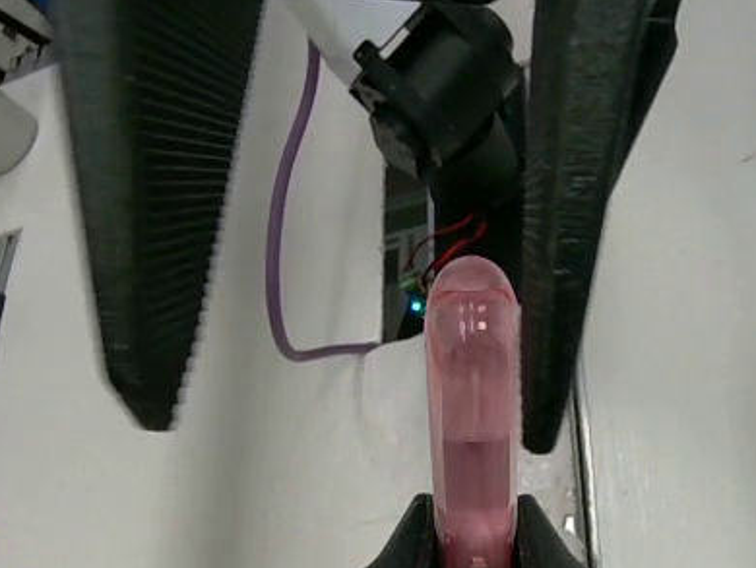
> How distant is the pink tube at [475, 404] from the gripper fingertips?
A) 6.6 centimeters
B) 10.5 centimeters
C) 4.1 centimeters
C
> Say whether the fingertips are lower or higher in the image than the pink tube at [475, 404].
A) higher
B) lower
B
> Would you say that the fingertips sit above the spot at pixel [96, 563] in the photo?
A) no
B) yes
B
